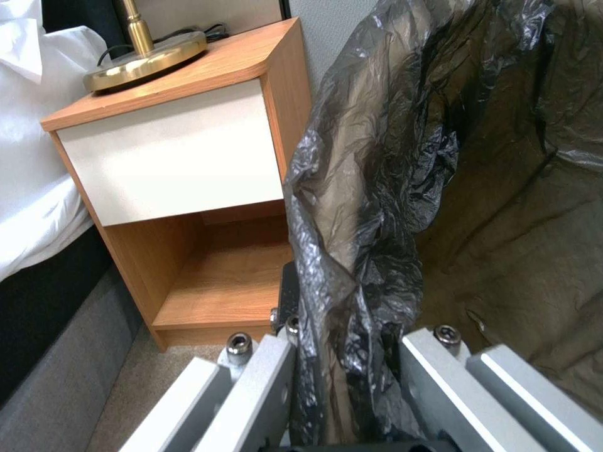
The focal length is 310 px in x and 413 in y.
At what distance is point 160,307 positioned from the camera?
2.170 ft

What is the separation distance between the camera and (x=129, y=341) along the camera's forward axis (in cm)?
67.7

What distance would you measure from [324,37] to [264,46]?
220mm

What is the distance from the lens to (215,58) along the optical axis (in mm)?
478

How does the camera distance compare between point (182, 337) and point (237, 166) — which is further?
point (182, 337)

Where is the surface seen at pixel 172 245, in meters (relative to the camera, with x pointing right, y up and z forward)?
(-0.297, -0.027, 0.710)

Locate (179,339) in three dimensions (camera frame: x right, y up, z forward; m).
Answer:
(-0.258, -0.176, 0.654)

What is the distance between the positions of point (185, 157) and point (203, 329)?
0.979 ft

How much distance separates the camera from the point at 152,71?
1.567 ft

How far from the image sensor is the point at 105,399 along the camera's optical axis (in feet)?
1.969

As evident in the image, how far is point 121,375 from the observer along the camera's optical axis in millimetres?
641

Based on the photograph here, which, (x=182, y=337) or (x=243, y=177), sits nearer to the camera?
(x=243, y=177)

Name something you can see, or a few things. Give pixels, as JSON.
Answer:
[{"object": "bag", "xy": [358, 264]}]

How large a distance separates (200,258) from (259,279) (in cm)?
18.2

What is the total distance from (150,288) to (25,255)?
226 millimetres

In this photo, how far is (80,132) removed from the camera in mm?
455

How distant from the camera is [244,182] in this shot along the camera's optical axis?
1.479ft

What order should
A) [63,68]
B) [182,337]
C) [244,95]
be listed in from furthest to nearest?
1. [182,337]
2. [63,68]
3. [244,95]
